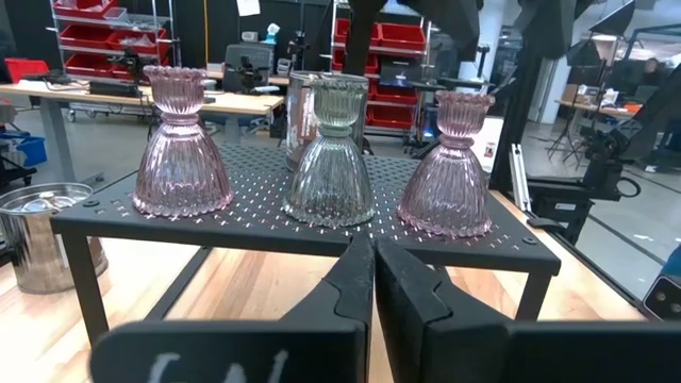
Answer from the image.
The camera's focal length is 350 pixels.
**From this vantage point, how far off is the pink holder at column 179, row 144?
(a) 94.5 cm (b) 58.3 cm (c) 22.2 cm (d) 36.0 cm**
(c)

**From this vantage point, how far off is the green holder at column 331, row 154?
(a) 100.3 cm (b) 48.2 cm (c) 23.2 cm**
(c)

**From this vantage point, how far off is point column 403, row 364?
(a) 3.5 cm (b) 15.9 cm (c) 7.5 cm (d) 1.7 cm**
(c)

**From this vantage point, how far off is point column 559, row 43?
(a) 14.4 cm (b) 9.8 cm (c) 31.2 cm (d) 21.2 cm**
(d)

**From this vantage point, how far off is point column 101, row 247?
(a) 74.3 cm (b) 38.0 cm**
(b)

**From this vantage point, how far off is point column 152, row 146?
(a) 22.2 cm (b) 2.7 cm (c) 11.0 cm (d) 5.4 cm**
(a)

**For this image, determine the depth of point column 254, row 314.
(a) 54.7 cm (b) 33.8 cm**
(b)

